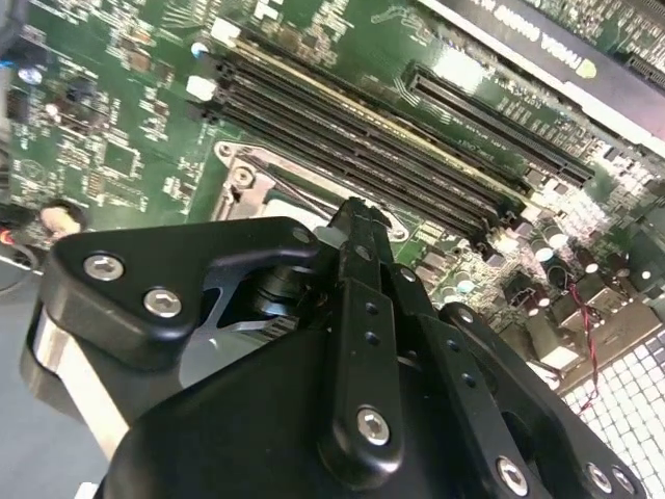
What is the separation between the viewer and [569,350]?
0.21 meters

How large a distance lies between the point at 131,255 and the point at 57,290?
0.044ft

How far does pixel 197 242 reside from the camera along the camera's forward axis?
0.291 ft

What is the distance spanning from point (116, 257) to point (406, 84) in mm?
133

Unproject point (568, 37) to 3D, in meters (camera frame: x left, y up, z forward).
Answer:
(-0.054, 0.048, 0.093)

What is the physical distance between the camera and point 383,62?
0.16m

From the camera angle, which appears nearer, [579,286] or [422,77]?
[422,77]

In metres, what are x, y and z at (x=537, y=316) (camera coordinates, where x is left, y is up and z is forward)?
(-0.117, -0.039, 0.232)

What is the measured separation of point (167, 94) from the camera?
0.583 feet

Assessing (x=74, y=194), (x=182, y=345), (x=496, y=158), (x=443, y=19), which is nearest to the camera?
(x=182, y=345)

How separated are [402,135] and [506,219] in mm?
60

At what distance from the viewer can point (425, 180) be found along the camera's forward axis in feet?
0.62

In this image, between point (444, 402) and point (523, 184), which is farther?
point (523, 184)

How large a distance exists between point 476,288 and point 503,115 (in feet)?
0.32

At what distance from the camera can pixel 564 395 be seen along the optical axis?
217 millimetres

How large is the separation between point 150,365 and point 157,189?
156 millimetres

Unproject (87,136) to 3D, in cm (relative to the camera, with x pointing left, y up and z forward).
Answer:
(11.4, 5.2, 19.2)

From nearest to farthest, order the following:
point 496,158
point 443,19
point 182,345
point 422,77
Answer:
point 182,345 → point 443,19 → point 422,77 → point 496,158

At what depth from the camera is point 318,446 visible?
0.06m

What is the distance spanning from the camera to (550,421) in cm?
8.7

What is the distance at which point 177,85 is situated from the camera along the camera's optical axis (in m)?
0.17
